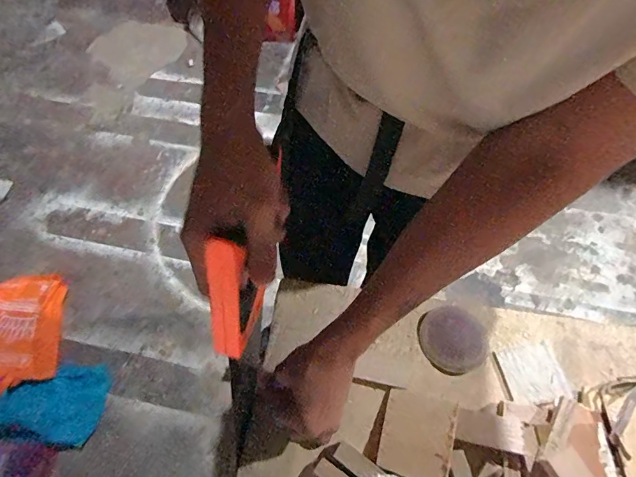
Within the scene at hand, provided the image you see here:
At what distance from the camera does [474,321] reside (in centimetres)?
53.3

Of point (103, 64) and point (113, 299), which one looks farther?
point (103, 64)

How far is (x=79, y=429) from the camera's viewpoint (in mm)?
1106

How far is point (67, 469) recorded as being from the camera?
105.4 cm

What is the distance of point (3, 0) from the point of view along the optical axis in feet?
6.111

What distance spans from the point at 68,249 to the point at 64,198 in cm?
21.8

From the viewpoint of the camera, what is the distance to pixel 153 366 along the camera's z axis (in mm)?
1222

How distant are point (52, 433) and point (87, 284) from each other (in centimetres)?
45.8

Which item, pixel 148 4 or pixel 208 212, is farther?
pixel 148 4

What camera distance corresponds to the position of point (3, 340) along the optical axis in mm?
1190

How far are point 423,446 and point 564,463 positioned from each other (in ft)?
0.446

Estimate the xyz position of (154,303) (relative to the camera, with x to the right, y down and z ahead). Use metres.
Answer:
(-0.546, 0.219, 1.316)

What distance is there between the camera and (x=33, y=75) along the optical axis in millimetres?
1739

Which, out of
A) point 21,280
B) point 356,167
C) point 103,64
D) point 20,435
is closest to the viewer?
point 356,167

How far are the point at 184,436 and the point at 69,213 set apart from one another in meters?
0.903

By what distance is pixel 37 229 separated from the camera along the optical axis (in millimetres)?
1408

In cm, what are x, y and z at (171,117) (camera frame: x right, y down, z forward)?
(-63.0, -52.2, 169.9)

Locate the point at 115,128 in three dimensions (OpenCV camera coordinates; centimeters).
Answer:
(-84.1, -45.7, 163.1)

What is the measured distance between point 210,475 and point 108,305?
623 millimetres

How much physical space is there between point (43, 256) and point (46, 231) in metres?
0.093

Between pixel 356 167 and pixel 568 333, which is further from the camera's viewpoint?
pixel 568 333

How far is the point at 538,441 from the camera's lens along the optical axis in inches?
17.54

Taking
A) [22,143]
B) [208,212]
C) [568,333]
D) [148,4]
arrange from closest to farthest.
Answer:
[208,212] < [568,333] < [22,143] < [148,4]
